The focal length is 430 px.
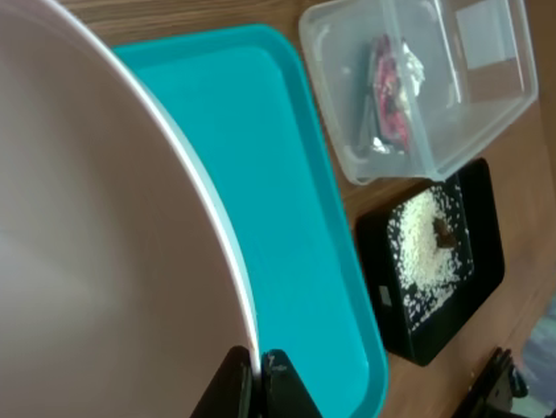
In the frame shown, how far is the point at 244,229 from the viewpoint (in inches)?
14.51

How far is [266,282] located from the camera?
0.383 metres

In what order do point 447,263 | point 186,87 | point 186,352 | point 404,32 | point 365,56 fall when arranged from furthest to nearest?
point 447,263
point 404,32
point 365,56
point 186,87
point 186,352

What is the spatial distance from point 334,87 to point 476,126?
0.638 ft

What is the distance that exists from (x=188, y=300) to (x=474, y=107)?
1.951 ft

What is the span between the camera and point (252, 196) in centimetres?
37.6

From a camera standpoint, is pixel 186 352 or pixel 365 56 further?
pixel 365 56

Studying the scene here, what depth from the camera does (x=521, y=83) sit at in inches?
22.79

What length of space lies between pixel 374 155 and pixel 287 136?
10.7 centimetres

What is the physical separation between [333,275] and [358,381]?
12.4 centimetres

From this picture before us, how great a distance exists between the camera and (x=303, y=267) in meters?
0.415

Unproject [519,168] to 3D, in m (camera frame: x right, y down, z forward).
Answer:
(0.451, -0.075, 0.820)

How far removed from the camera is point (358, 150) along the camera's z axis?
465 millimetres

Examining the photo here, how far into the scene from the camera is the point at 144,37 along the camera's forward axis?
31.6cm

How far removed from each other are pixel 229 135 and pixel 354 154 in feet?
0.522

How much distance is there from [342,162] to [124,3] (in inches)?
10.03

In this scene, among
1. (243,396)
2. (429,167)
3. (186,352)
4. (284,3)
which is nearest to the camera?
(243,396)

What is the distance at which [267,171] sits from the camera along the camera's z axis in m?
0.389

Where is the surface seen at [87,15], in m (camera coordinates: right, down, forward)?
(-0.130, -0.132, 0.288)

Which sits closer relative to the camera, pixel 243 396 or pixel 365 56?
pixel 243 396

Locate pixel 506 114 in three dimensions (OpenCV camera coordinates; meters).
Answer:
(0.276, -0.114, 0.531)

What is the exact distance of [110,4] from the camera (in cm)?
29.9
